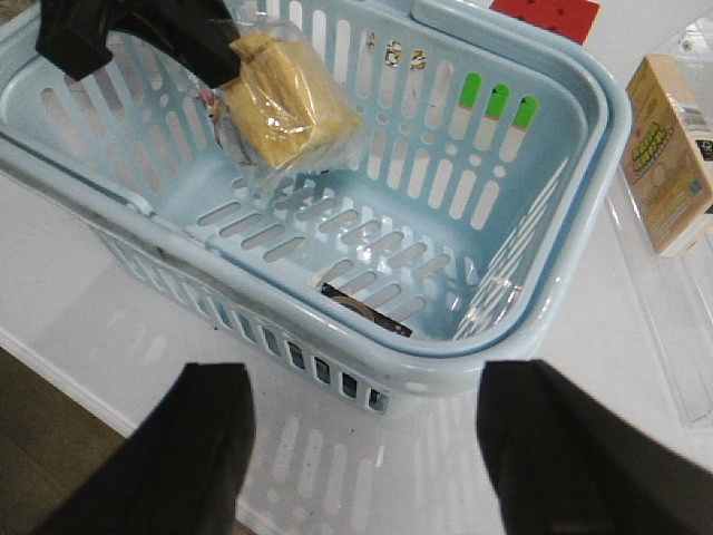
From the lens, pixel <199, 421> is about 4 inches away.
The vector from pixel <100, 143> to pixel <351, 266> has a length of 8 inches.
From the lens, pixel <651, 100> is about 18 inches away.
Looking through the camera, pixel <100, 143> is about 14 inches away.
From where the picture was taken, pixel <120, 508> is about 3 inches away.
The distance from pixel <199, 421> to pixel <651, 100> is 19 inches.
